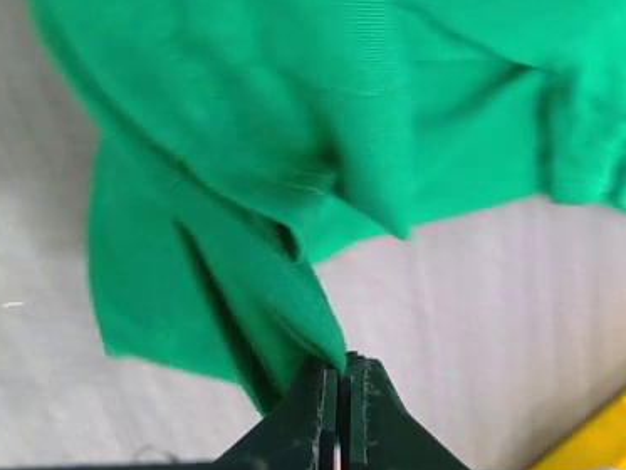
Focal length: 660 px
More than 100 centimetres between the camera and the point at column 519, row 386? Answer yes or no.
no
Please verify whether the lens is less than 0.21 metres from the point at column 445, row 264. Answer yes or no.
no
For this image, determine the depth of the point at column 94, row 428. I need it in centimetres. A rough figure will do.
Its depth is about 26 centimetres.
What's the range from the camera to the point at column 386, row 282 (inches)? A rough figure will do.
13 inches from the camera.
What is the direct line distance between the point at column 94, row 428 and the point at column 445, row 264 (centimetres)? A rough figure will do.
I'd say 19 centimetres.
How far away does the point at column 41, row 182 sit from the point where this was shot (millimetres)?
It's roughly 222 millimetres from the lens.
